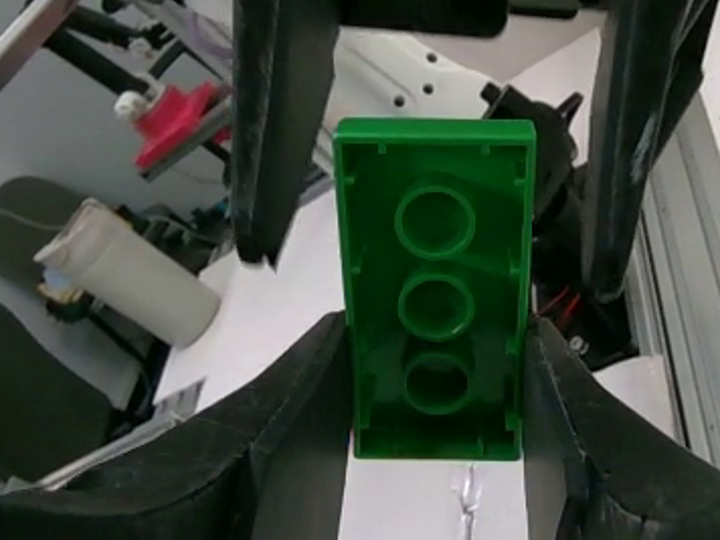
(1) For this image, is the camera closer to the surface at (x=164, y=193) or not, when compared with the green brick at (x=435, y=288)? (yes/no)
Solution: No
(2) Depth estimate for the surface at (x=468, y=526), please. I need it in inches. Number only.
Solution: 20.0
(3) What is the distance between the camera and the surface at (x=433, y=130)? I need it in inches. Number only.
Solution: 4.8
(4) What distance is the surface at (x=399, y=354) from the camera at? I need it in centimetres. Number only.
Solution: 14.3
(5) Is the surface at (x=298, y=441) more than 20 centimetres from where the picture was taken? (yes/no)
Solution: No
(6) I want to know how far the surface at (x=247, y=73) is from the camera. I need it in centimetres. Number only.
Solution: 12.8
